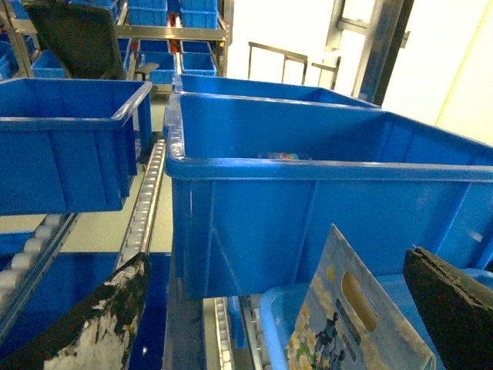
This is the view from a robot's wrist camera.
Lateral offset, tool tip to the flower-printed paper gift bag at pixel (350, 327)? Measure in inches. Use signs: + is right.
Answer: 2.4
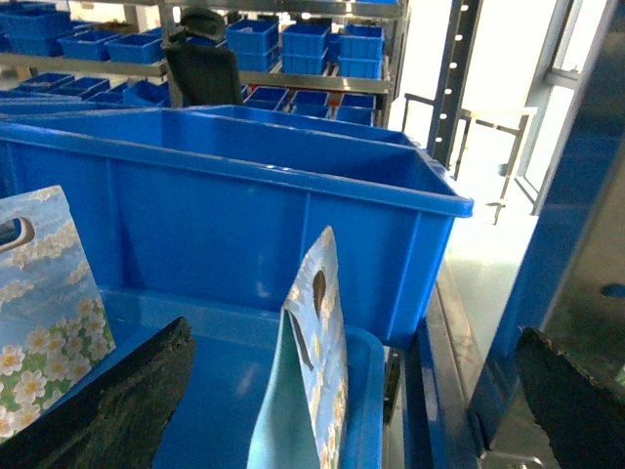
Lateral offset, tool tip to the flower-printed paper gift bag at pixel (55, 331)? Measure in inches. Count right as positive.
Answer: -8.5
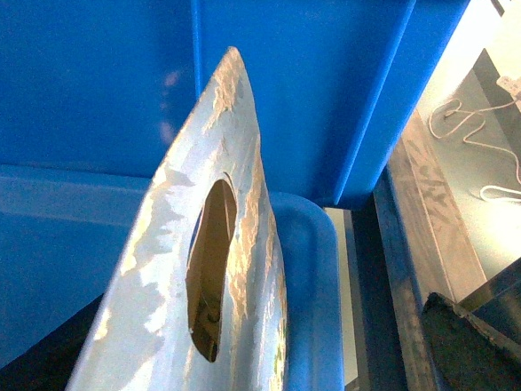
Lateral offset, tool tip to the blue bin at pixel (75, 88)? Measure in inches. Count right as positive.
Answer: -4.3
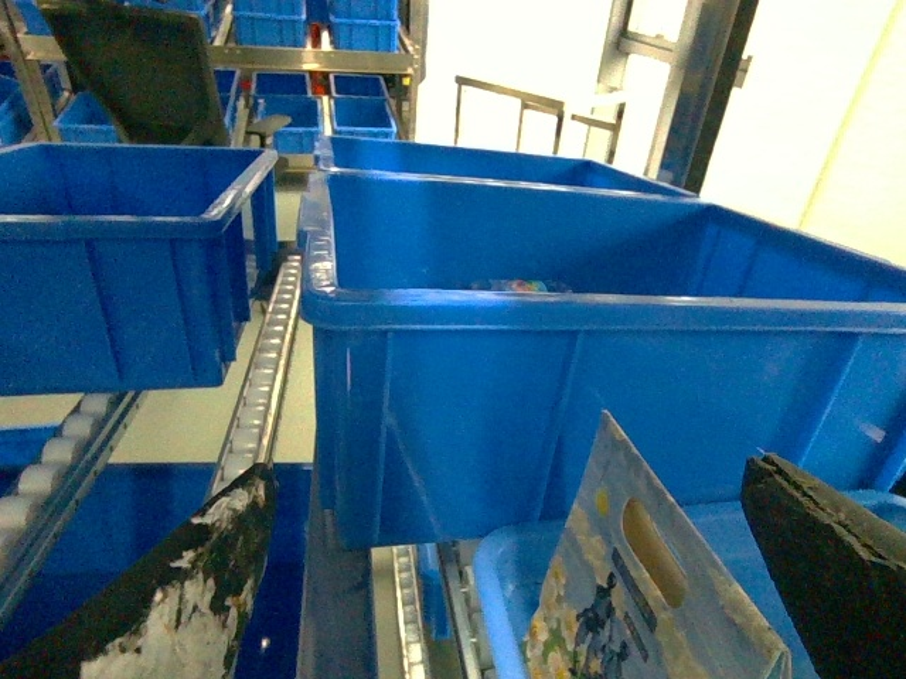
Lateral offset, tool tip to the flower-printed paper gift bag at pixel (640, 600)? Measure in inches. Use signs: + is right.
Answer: 2.3
